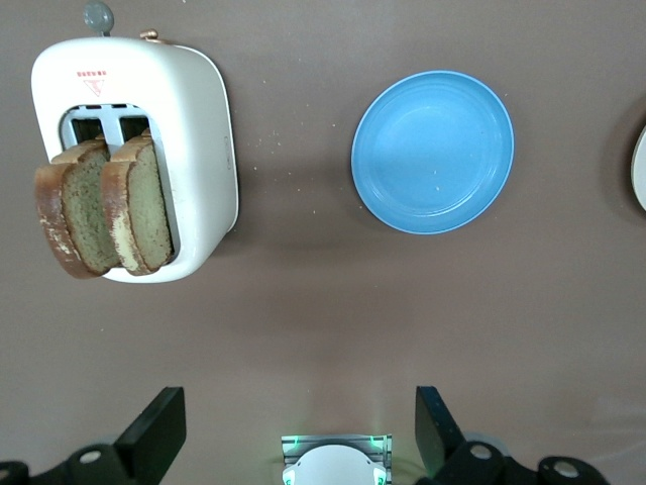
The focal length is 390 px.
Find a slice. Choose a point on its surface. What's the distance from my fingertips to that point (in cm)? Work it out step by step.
Where the fingertips would meet: pixel (301, 394), depth ≈ 16.4 cm
Slice: pixel (131, 187), depth ≈ 29.7 cm
Forward = object depth − fingertip depth = 29.7 − 16.4 = 13.3 cm
Right of the fingertips ≈ -13.8 cm
Down from the fingertips ≈ -10.8 cm
Total distance = √(forward² + right² + down²) = √(13.3² + (-13.8)² + (-10.8)²) = 22.0 cm
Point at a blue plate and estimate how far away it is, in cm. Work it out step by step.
Location: (434, 146)
Edge pixels: (432, 71), (432, 233)
Size in the image = 233 − 71 = 162 px
True size ≈ 19.9 cm
Distance from the camera = focal length × true size / size in the image = 390 × 19.9 / 162 = 47.9 cm
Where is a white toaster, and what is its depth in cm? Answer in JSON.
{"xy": [113, 86], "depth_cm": 31.9}
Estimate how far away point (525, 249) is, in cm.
55.0
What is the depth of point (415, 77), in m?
0.44
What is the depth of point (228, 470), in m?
0.73
